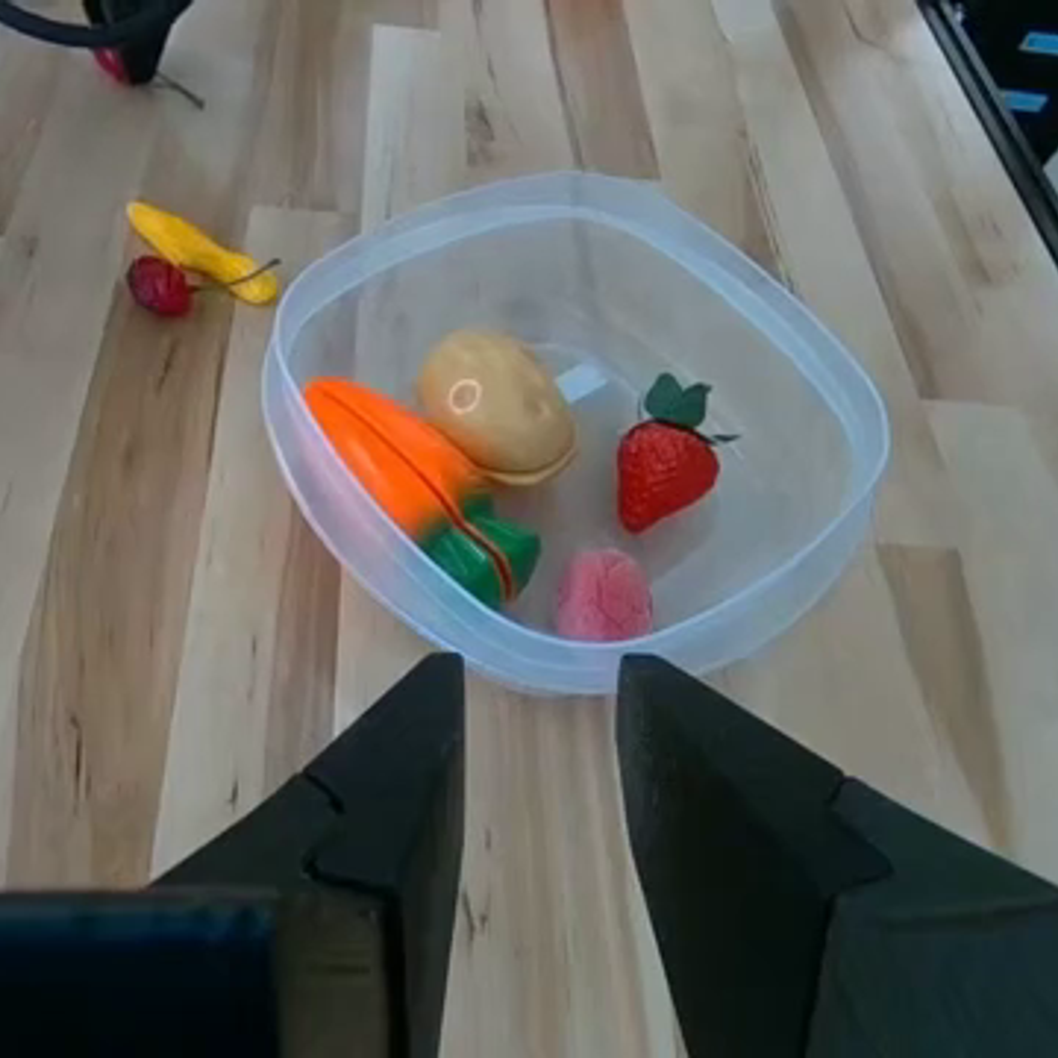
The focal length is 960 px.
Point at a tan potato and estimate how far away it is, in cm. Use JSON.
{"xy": [495, 407], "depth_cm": 28.3}
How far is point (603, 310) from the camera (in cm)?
35.4
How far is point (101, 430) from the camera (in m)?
0.314
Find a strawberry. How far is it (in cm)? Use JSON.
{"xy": [662, 459], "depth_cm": 29.2}
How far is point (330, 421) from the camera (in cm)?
27.6
